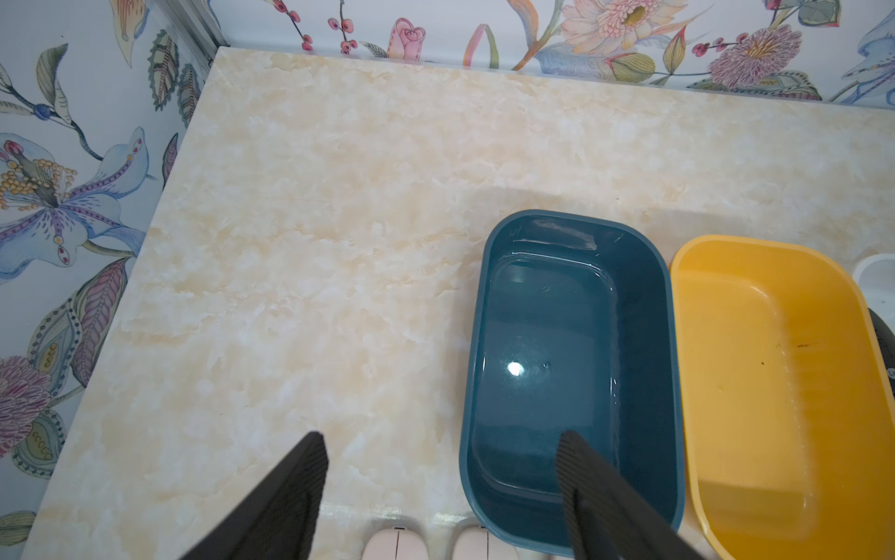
Moving straight along its axis, the tool tip reaches the level of the dark blue bin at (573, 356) after 0.181 metres.
The lateral move that lines the hand up with the dark blue bin is 0.129 metres to the right.
